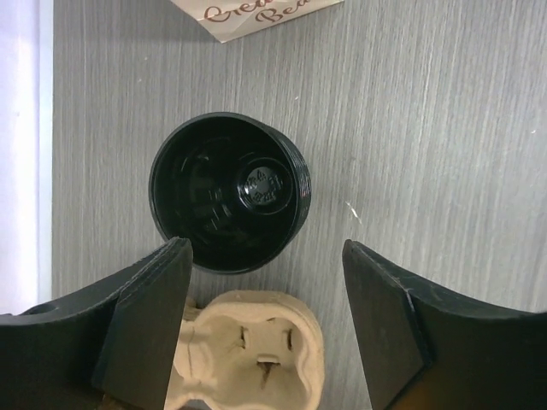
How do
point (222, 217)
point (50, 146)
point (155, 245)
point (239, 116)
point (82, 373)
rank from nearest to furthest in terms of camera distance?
point (82, 373), point (239, 116), point (222, 217), point (155, 245), point (50, 146)

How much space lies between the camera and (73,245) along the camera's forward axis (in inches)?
14.69

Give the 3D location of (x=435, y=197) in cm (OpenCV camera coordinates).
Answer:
(13.3, -0.7, 27.5)

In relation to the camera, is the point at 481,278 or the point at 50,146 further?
the point at 50,146

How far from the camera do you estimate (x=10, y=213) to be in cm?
37.1

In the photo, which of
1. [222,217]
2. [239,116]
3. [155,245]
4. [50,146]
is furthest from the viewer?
[50,146]

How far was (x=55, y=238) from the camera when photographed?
14.87 inches

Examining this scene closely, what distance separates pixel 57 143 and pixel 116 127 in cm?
7.8

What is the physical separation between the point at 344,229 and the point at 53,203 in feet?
1.048

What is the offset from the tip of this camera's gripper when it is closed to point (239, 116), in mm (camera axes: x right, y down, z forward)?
(-15, -65, 24)

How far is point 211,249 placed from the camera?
21.1 centimetres

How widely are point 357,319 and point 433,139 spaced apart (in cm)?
19.8

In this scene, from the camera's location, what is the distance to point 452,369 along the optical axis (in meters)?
0.062

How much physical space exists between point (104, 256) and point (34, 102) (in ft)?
0.625

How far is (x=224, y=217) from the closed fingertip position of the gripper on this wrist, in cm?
11.0

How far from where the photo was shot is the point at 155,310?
10.3cm

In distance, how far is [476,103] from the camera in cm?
25.9

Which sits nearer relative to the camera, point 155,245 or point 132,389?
point 132,389

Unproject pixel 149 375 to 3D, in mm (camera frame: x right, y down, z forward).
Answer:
(-37, 50, 99)

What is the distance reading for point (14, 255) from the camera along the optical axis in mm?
383

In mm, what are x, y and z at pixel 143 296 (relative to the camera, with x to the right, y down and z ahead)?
(-36, 25, 93)

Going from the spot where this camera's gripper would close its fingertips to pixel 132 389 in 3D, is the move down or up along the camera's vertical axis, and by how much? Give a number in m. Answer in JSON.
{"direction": "down", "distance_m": 0.029}

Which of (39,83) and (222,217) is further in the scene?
(39,83)

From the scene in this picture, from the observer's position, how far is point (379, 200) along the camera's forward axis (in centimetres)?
28.7

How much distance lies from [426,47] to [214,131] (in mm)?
187

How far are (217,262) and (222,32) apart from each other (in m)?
0.199

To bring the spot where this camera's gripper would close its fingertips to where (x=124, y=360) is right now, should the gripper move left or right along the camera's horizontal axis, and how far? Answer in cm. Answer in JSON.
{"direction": "left", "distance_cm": 3.4}
